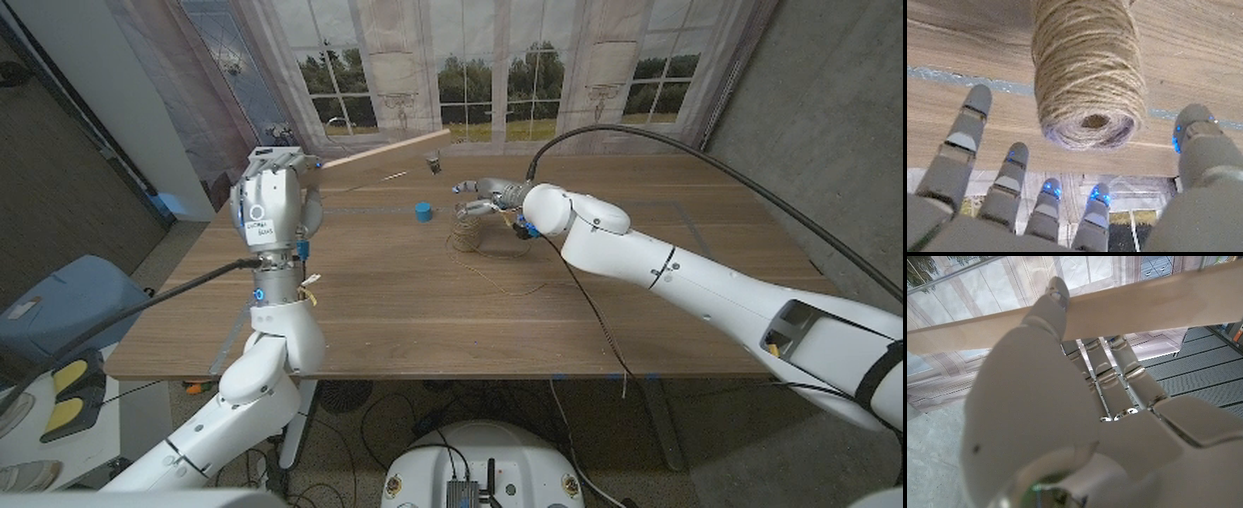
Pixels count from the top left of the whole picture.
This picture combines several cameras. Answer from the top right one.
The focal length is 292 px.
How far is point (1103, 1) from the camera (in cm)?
16.6
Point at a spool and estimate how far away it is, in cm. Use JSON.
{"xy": [1088, 45], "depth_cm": 15.7}
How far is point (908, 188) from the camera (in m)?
0.480
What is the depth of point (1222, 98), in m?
0.401
